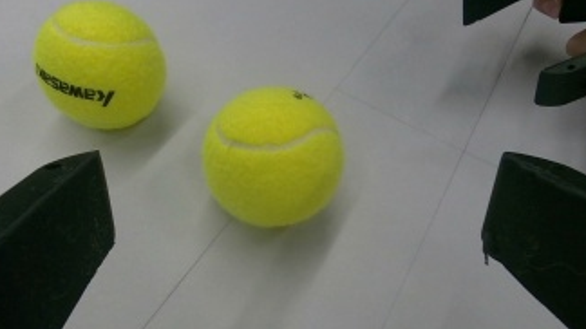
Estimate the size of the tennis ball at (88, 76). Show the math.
Actual size ≈ 6.3 cm
Endpoints: (57, 108), (143, 22)
Apparent size = sqrt((143 - 57)^2 + (108 - 22)^2) = 122 px
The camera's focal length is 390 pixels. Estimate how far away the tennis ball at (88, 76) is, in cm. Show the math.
Depth = focal length * actual size / apparent size = 390 * 6.3 / 122 = 20.1 cm
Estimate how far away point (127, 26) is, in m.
0.196
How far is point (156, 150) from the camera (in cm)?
22.9
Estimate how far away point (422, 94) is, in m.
0.274
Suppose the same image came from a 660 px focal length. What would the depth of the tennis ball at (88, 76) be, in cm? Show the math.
Depth = focal length * actual size / apparent size = 660 * 6.3 / 122 = 34.1 cm
